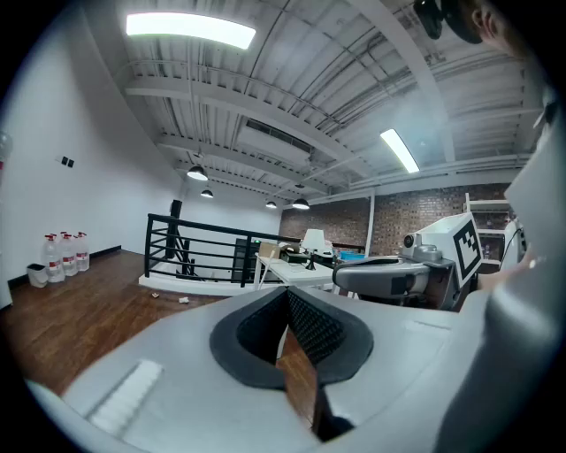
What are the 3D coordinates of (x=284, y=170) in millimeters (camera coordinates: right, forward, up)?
(39, 3939, 1560)

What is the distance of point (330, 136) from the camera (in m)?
2.274

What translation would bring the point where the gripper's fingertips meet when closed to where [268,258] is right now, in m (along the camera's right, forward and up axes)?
(-0.158, 1.224, -0.333)

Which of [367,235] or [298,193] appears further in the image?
[298,193]

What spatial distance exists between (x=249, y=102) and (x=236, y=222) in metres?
5.718

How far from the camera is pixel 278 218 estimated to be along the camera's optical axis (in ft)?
25.233

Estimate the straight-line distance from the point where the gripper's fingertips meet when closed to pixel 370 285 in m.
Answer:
0.086

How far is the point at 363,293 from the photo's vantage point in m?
0.121

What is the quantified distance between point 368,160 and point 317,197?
9.707 feet

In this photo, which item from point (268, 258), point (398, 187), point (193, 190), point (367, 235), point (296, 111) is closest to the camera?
point (268, 258)

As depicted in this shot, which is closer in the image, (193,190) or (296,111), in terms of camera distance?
(296,111)

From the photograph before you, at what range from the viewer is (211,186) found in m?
6.105

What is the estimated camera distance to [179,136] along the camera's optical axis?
262.0 cm

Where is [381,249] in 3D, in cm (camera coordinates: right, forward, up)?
(238.6, 277.1, -67.8)

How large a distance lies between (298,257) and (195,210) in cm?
632.8

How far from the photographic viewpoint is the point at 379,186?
3054 millimetres

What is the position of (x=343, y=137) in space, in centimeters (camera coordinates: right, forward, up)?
(117.5, 221.6, 162.6)

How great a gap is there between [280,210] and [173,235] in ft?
21.048

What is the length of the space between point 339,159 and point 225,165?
12.199ft

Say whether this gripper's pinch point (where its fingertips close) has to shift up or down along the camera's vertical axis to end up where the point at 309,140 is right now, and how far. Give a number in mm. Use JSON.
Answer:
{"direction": "up", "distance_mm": 1475}

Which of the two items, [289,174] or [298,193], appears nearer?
[289,174]

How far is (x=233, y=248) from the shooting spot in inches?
265.32

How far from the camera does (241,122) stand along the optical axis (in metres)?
2.233

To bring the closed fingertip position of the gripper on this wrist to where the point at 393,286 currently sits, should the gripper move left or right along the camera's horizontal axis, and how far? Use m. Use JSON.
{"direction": "right", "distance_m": 0.108}

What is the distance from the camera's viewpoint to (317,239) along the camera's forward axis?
112.4 cm

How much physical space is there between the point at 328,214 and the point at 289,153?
286.7 centimetres

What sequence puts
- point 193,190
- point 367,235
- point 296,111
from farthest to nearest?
point 193,190
point 367,235
point 296,111
